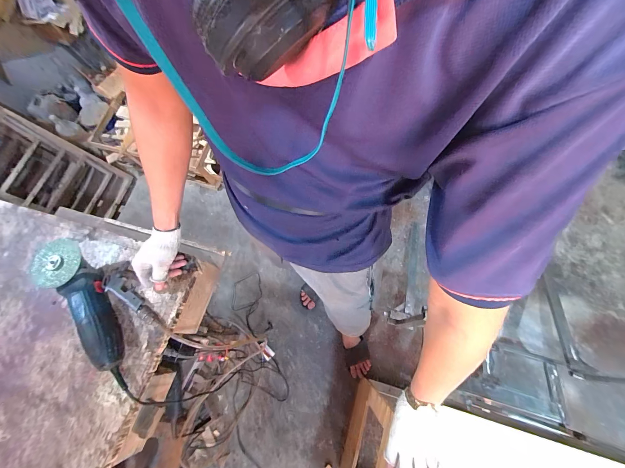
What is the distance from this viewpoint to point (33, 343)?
21.81 inches

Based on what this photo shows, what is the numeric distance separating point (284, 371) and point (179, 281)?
77.7 centimetres

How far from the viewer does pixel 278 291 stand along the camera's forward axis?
4.272 feet

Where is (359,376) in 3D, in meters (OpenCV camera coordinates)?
(0.190, 0.573, 1.086)

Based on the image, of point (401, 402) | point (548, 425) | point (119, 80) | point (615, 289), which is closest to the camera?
point (401, 402)

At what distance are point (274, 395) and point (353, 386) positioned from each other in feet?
1.102

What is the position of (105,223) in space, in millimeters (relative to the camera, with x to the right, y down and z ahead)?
(-595, -30, 775)

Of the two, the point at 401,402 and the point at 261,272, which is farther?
the point at 261,272

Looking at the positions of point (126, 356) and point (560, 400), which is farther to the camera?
point (560, 400)

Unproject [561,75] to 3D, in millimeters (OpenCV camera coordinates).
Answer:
(125, -80, 136)

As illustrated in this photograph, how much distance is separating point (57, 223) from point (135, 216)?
88.2 cm

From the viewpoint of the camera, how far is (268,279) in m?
1.316

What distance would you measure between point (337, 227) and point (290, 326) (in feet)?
3.028

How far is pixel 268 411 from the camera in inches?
44.42

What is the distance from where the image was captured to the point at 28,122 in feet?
3.991

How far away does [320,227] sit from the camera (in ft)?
1.441

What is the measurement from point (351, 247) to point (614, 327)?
4.677 ft

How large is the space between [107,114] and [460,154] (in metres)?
1.751

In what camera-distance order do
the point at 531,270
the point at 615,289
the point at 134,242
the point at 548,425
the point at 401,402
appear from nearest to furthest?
1. the point at 531,270
2. the point at 401,402
3. the point at 134,242
4. the point at 548,425
5. the point at 615,289

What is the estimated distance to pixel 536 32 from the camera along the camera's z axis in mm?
128

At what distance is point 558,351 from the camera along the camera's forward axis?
1.094m

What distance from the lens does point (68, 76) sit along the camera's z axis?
1.395 m
